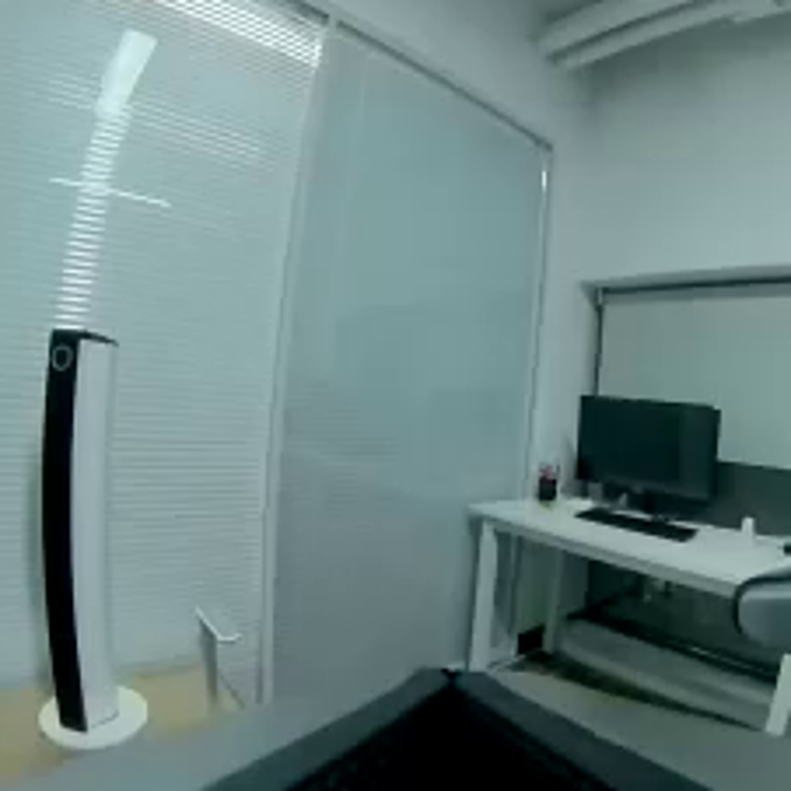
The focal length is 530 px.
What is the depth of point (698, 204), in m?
2.13
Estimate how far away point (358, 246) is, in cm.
164.4
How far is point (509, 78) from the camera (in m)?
2.10
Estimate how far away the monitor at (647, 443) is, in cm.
208.5
